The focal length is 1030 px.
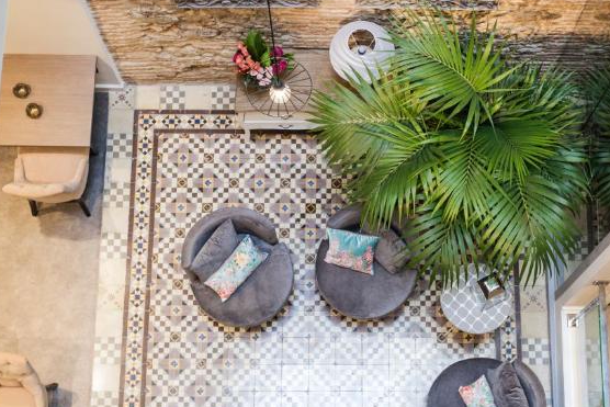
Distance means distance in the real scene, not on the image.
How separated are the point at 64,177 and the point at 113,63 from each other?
895mm

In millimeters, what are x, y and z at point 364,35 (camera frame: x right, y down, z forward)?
(388, -1088, 6608)

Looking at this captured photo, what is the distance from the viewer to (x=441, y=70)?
575cm

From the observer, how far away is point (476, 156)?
5728 millimetres

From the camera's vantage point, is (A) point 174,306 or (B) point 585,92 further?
(A) point 174,306

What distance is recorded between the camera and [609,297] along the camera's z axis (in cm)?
641

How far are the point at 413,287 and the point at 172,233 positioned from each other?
1.78 meters

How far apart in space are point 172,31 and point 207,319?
1983mm

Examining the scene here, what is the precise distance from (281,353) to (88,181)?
1.89 m

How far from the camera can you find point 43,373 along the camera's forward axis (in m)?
7.15

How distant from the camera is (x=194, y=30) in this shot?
675cm

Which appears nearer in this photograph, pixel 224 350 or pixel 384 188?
pixel 384 188

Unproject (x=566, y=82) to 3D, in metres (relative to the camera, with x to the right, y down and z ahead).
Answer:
(1.57, -0.72, 6.07)

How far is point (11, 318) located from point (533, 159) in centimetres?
381

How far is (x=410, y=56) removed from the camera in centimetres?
581

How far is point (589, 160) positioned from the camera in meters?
5.86

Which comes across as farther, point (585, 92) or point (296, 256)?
point (296, 256)

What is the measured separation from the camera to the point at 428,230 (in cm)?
596

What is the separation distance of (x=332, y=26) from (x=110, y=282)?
2.38 m

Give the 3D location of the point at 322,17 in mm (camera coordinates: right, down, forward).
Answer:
(110, -1202, 6578)

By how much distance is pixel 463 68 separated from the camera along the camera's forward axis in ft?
18.9
